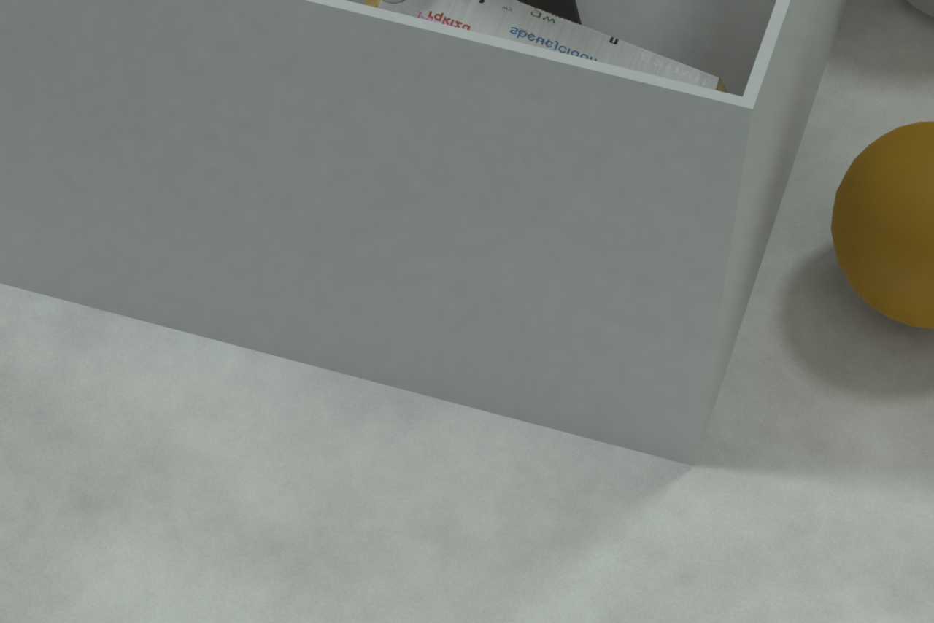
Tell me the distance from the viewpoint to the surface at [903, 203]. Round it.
103 cm
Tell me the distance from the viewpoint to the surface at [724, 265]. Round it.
95 cm
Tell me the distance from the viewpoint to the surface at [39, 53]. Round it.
97 cm
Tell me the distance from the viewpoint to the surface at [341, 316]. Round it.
102 cm
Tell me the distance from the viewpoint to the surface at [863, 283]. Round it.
104 cm
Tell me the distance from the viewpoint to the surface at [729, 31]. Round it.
116 cm
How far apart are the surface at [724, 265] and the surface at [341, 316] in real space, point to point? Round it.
14 cm
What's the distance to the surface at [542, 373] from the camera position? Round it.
101 cm
